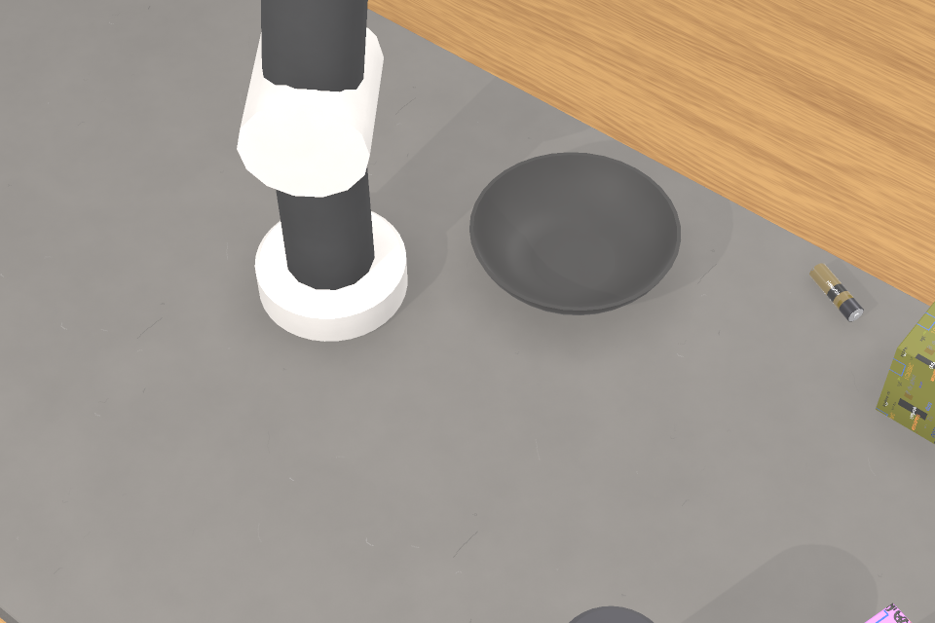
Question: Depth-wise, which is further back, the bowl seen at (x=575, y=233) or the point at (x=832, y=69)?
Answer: the point at (x=832, y=69)

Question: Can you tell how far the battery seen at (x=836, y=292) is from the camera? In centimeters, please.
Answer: 114.8 centimetres

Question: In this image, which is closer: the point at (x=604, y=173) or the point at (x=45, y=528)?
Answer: the point at (x=45, y=528)

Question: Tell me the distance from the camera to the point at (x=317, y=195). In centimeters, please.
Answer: 102.3 centimetres

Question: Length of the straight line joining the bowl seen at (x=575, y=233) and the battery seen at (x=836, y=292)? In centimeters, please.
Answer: 20.4 centimetres

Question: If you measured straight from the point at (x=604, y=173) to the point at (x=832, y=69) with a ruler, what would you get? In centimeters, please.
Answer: 128.5 centimetres

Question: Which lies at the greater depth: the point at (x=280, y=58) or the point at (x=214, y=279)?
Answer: the point at (x=214, y=279)

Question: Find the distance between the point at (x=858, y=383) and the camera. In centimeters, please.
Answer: 111.2 centimetres

